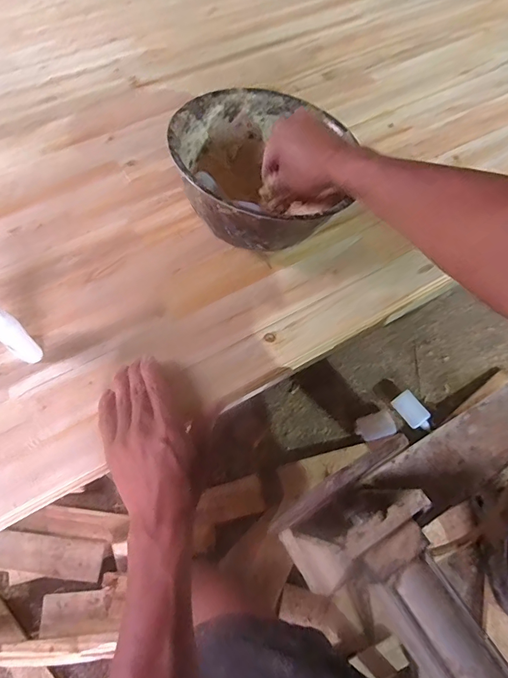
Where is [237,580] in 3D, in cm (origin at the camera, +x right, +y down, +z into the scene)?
(-2.8, 39.5, 68.8)

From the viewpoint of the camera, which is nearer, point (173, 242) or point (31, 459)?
point (31, 459)

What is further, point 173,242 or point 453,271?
point 173,242

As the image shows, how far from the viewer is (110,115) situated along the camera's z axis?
682 millimetres

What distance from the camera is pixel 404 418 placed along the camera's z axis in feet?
2.959

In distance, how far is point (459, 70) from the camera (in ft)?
2.795

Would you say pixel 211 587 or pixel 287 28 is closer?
pixel 211 587

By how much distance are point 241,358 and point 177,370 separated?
74 millimetres

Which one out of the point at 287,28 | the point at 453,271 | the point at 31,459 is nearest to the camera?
the point at 453,271

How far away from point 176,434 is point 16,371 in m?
0.212

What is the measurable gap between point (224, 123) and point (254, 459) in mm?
593

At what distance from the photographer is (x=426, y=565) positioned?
1.223 ft

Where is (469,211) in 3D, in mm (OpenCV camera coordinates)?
(163, -97, 331)

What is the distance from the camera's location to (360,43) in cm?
84.9

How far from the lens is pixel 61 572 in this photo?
70.7cm

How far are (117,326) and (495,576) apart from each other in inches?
29.12

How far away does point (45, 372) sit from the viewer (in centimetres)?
46.2

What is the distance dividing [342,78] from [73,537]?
37.50 inches

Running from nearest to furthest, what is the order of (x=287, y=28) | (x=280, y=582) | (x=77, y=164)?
1. (x=77, y=164)
2. (x=280, y=582)
3. (x=287, y=28)

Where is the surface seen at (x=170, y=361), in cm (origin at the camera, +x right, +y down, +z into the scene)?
(-9.6, 2.6, 47.4)

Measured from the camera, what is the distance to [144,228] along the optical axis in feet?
1.816

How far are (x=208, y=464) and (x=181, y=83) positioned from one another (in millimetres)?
702

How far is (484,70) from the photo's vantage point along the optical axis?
86.1cm
